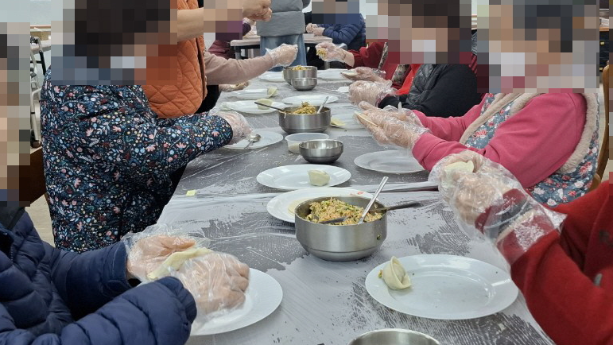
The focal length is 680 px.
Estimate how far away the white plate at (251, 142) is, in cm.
214.2
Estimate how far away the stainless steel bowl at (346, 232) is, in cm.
131.0
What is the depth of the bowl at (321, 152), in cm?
200.8
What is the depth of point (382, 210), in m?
1.274
